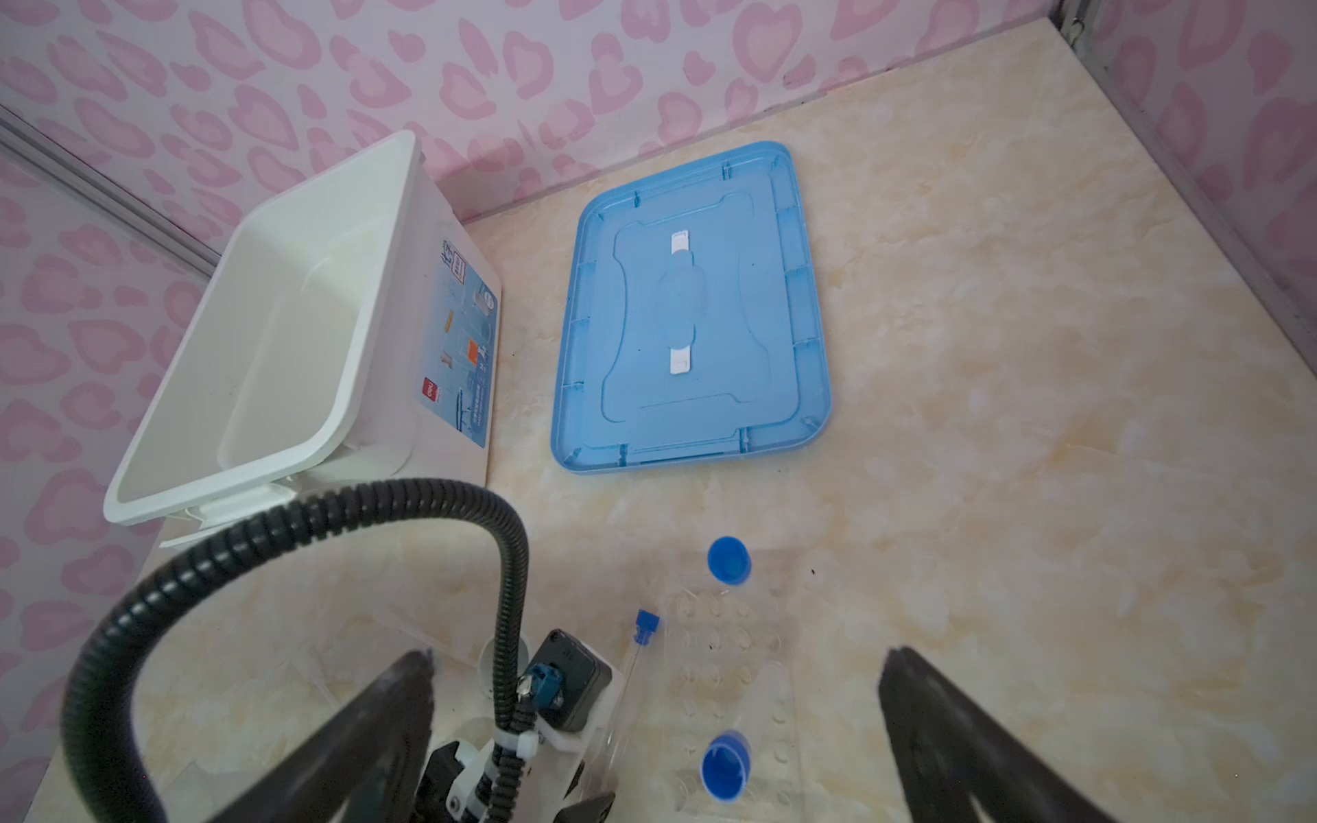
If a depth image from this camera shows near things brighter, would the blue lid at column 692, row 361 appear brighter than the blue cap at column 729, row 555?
no
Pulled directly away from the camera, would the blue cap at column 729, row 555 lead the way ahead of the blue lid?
no
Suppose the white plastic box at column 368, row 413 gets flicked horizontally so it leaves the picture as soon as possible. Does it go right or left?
left
